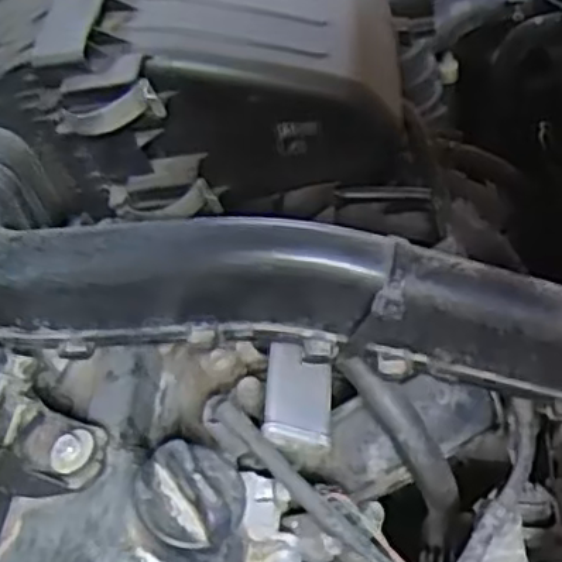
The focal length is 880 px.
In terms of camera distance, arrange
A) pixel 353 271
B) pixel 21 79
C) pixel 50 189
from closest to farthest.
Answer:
pixel 353 271
pixel 21 79
pixel 50 189

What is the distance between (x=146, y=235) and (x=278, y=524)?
0.161 meters

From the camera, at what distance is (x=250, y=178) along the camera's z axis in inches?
18.21

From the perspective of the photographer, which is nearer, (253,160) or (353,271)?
(353,271)

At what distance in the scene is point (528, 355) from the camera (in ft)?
1.265

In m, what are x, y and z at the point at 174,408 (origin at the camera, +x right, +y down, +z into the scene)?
(-0.054, 0.065, 0.451)

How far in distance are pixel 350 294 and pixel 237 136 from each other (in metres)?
0.117

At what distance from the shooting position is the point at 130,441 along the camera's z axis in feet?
1.377

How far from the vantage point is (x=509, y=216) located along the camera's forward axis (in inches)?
24.43

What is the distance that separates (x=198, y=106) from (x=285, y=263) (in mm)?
107

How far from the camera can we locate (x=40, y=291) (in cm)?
38.6

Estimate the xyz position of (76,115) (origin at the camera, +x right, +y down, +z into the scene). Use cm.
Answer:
(-9.3, -7.6, 40.6)

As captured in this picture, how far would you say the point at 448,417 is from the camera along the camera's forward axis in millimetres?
450

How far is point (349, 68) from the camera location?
430mm

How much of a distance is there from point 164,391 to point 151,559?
101mm

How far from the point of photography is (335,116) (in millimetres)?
434

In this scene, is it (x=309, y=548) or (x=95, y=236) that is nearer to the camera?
(x=95, y=236)

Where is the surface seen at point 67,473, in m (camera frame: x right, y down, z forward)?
(-0.094, 0.085, 0.391)

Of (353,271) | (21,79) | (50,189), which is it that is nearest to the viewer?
(353,271)

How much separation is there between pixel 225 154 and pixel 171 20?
2.76 inches

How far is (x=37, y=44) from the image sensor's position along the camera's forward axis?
1.393 feet

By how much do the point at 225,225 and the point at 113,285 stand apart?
0.179 feet
